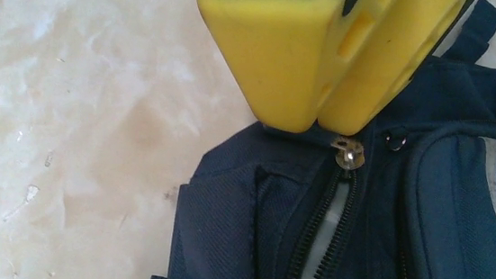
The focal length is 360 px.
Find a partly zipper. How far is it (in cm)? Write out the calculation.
Pixel: (311, 271)
Edge pixels: (291, 259), (333, 275)
Size in pixels = √((333 - 291)² + (275 - 259)²) = 45 px
True size ≈ 1.4 cm
Depth = focal length × true size / size in pixels = 360 × 1.4 / 45 = 11.2 cm
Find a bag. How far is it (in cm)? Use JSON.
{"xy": [390, 219], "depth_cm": 14.4}
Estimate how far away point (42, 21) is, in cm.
17.1
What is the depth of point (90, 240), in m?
0.154
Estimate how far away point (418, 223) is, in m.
0.134
